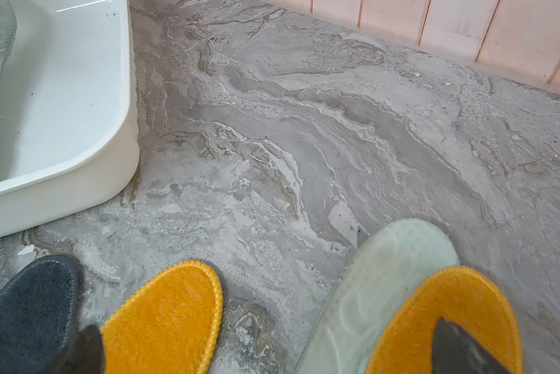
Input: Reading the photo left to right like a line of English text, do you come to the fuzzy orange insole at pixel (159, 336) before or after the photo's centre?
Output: before
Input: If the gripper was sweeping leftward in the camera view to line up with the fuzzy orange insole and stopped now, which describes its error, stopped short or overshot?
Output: stopped short
